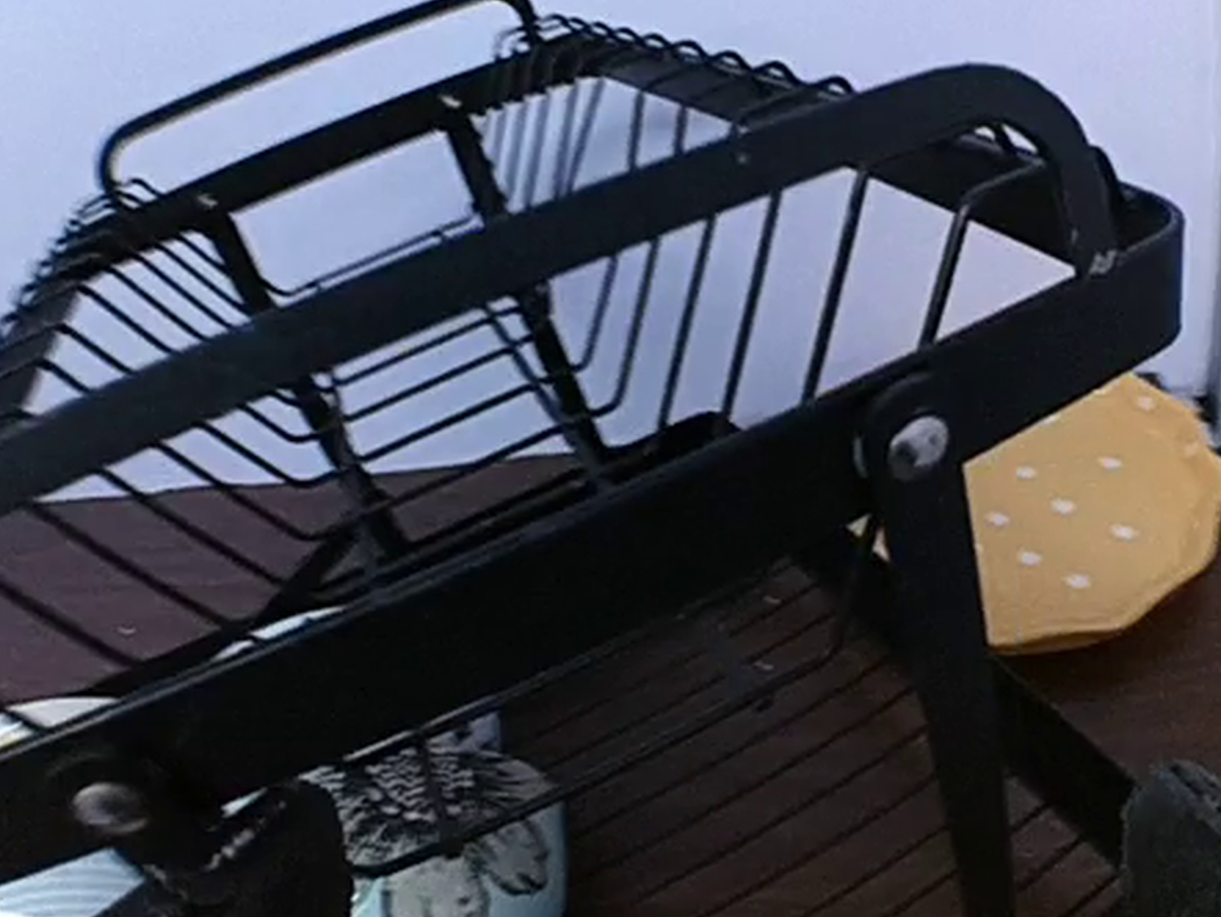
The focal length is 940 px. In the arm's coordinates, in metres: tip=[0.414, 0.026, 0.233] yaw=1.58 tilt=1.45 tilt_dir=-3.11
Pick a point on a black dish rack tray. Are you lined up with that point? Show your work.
Black dish rack tray: pixel (827, 744)
Going straight down, the gripper lands: below the image
Gap right in the image ≈ -0.007 m
Gap up in the image ≈ 0.155 m
Image right, in the arm's axes = (cos(yaw), sin(yaw)) = (cos(1.58), sin(1.58)) = (-0.009, 1.000)
Image up, in the arm's axes = (-sin(yaw), cos(yaw)) = (-1.000, -0.009)
Move = gap right × image right + gap up × image up = -0.007 × (-0.009, 1.000) + 0.155 × (-1.000, -0.009) = (-0.155, -0.008) m
New position = tip + move = (0.414, 0.026) + (-0.155, -0.008) = (0.259, 0.018) m
Length of the move = √((-0.155)² + (-0.008)²) = 0.155 m
Lined up (within 0.02 m)? 0.155 ≥ 0.02, so no
